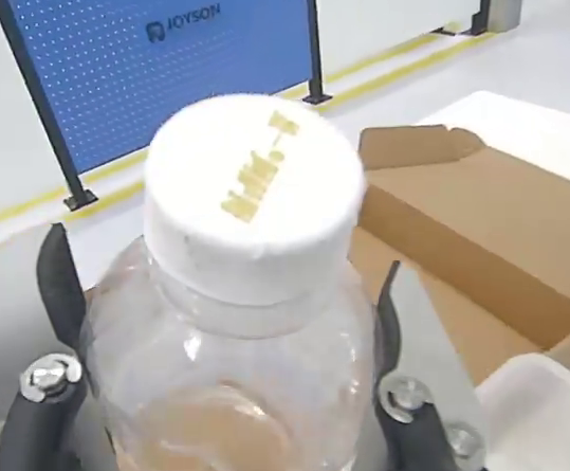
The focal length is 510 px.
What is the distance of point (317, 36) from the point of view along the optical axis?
3003 mm

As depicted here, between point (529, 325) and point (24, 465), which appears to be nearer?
point (24, 465)

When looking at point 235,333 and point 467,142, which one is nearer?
point 235,333

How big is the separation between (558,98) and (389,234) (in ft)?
9.01

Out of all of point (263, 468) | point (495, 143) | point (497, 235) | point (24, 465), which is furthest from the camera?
point (495, 143)

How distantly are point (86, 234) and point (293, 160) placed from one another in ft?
7.33

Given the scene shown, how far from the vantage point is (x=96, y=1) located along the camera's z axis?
2126 millimetres

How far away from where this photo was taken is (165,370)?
9.1 cm

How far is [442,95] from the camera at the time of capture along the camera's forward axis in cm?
305.6

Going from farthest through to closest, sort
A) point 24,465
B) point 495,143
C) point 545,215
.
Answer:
point 495,143 > point 545,215 > point 24,465

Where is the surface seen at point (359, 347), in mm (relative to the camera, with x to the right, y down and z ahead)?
(15, 23, 103)

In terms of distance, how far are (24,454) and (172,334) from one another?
31mm

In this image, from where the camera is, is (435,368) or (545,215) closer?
(435,368)

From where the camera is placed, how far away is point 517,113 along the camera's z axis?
33.60 inches

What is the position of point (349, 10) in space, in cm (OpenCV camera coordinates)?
(38.0, -133.4, 311.7)

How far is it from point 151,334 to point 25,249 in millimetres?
39

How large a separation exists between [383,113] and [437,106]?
31.0cm

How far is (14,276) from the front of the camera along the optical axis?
10.2 centimetres

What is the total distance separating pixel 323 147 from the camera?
3.41 inches

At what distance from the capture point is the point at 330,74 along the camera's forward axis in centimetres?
324.2

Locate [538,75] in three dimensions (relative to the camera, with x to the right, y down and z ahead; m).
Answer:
(1.513, -0.950, 3.155)

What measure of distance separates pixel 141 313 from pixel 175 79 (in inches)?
102.27

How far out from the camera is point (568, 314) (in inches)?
17.28
